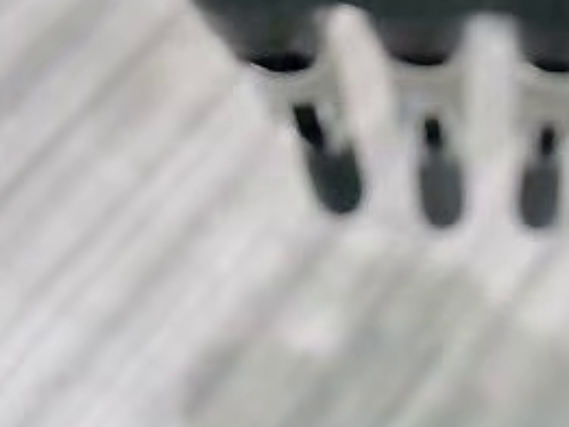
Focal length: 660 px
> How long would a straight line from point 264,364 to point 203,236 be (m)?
It comes to 0.114 m.
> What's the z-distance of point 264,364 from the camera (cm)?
52.4 cm or so.
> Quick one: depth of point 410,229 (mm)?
Point 410,229 sits about 547 mm away.
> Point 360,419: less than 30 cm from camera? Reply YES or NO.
NO
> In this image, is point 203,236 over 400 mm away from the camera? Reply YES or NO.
YES
